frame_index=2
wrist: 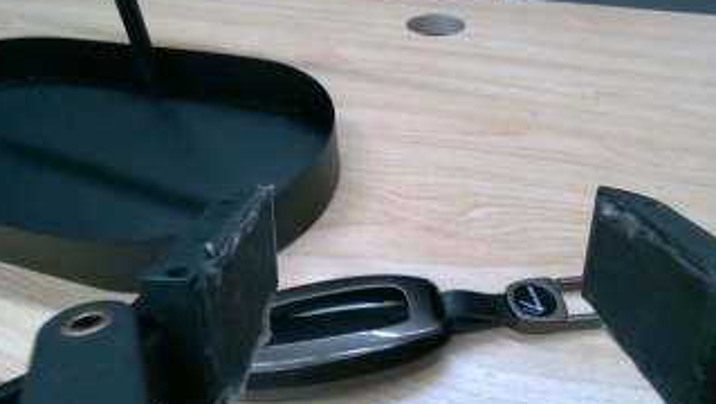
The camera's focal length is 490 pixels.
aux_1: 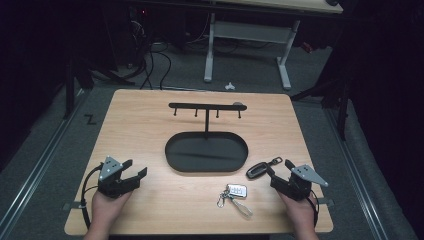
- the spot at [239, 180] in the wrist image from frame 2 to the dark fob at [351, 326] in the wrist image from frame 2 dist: 117 mm.
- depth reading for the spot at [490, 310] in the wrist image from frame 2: 174 mm.
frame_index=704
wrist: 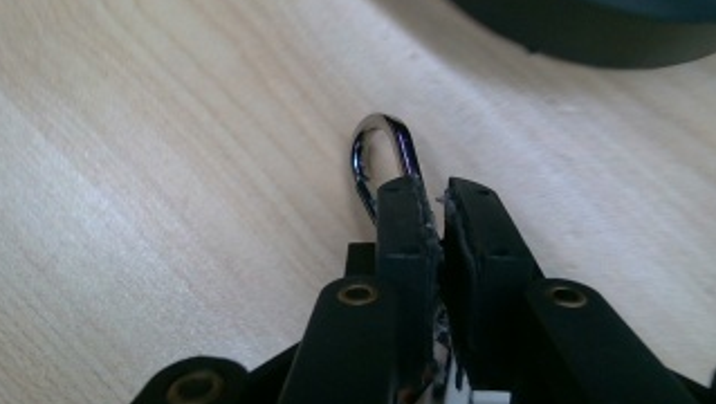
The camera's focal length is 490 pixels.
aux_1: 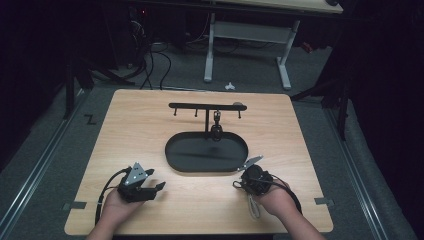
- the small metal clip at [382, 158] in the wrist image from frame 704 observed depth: 131 mm.
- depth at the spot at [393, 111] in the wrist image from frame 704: 133 mm.
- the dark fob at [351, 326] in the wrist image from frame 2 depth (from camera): 167 mm.
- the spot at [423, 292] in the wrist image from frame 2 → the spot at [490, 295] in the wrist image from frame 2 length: 26 mm.
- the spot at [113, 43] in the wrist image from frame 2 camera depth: 322 mm.
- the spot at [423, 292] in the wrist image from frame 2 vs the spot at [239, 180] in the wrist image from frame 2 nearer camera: The spot at [423, 292] in the wrist image from frame 2.
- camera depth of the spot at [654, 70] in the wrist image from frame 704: 134 mm.
